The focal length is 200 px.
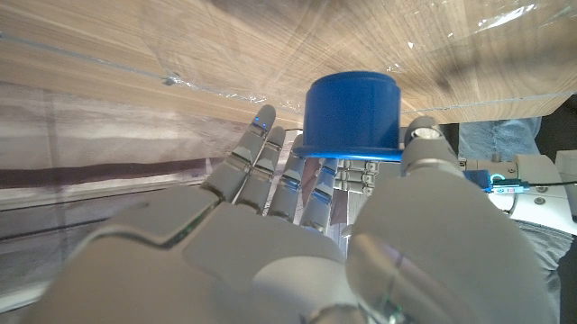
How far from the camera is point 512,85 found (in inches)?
11.65

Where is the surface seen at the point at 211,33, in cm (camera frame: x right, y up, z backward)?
(-8.0, 12.4, -19.8)

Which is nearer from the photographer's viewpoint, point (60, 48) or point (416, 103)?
point (60, 48)

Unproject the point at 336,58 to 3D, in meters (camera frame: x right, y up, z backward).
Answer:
(0.053, 0.122, -0.240)

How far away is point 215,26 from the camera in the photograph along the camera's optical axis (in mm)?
188

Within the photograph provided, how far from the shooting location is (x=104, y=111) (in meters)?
0.467

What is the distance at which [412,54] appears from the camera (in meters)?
0.223

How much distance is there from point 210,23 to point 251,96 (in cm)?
22.2

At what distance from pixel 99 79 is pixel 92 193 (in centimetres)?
25.3

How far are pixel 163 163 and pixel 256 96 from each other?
13.18 inches

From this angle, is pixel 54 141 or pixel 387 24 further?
pixel 54 141

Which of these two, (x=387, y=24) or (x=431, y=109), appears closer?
(x=387, y=24)

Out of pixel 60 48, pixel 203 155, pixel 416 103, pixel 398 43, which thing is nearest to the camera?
pixel 398 43

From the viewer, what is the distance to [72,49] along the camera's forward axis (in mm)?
239

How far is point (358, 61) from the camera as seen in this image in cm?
24.4

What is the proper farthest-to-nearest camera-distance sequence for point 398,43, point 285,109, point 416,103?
point 285,109, point 416,103, point 398,43

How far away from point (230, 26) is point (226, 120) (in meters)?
0.518

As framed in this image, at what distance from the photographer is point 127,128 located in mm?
496

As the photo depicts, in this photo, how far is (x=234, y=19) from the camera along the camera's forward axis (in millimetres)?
176

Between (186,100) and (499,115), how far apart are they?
2.398ft

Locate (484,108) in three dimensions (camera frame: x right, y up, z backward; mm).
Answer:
(408, 119, -425)

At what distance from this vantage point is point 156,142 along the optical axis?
1.762ft

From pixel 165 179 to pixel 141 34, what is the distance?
418 mm
